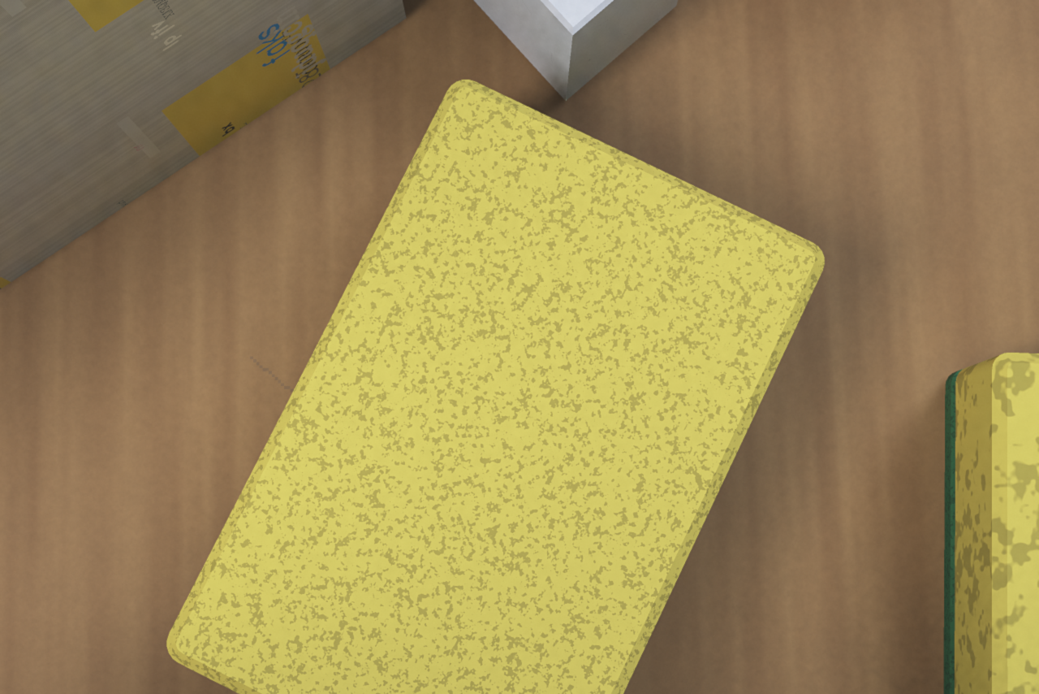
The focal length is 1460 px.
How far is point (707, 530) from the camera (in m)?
0.279
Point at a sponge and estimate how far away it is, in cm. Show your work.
Position in the image: (502, 425)
Opposite edges: (308, 364), (692, 547)
Span in the image = √((692 - 308)² + (547 - 364)²) = 425 px
Actual span ≈ 7.0 cm
Depth = focal length · actual span / span in the image = 1460 · 7.0 / 425 = 24.0 cm
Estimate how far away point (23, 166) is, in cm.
24.2
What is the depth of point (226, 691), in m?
0.275
